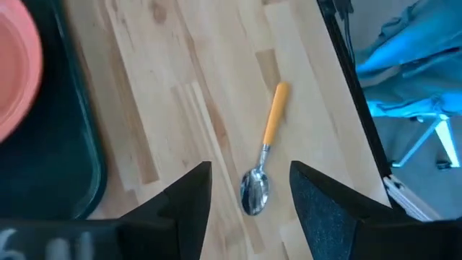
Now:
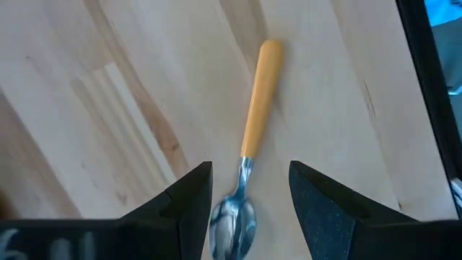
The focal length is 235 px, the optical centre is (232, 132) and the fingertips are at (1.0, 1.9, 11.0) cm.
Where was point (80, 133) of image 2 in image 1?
[169, 118]
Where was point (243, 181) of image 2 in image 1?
[263, 160]
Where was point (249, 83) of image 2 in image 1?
[269, 103]
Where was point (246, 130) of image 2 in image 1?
[267, 129]
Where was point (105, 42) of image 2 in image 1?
[194, 70]
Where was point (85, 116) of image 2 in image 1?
[174, 109]
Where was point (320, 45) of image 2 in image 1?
[308, 89]
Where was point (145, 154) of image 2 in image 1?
[205, 137]
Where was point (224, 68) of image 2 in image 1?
[256, 92]
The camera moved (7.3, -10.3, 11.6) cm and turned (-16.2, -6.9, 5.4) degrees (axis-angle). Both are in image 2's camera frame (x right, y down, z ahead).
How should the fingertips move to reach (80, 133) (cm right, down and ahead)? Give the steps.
Match in image 1: (169, 118)
Lens distortion: small
Corrected for the turn = (169, 118) rotated by (16.2, 6.9, -5.4) degrees = (192, 55)
Shift in x = 192 − 80 = 112 px
Pixels from centre = 192 − 232 = -40 px
Depth = (focal length × move right − pixels from centre × move ahead) / shift = (235 × 7.3 − (-40) × 11.6) / 112 = (1715.5 − (-464)) / 112 = 2179.5 / 112 = 19.5 cm
Right of the camera ≈ -12.8 cm
Down from the camera ≈ 0.1 cm
Offset = (right, down, depth) − fingertips = (-12.8, 0.1, 19.5) − (1.0, 1.9, 11.0) = (-13.8, -1.8, 8.5) cm
If I closed now, would that point be between the fingertips? no
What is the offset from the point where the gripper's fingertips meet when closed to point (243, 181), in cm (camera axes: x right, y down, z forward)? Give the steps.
Match in image 1: (263, 160)
Lens distortion: small
Corrected for the turn = (263, 160) rotated by (16.2, 6.9, -5.4) degrees = (292, 88)
Shift in y = 88 − 181 = -93 px
Pixels from centre = 88 − 132 = -44 px
Depth = (focal length × move down − pixels from centre × move ahead) / shift = (235 × (-10.3) − (-44) × 11.6) / (-93) = (-2420.5 − (-510.4)) / (-93) = -1910.1 / (-93) = 20.5 cm
Right of the camera = (x − centre x) × depth / focal length = (243 − 232) × 20.5 / 235 = 1.0 cm
Down from the camera = (y − centre y) × depth / focal length = (181 − 132) × 20.5 / 235 = 4.3 cm
Offset = (right, down, depth) − fingertips = (1.0, 4.3, 20.5) − (1.0, 1.9, 11.0) = (0.0, 2.4, 9.5) cm
If I closed now, would that point be between the fingertips? no
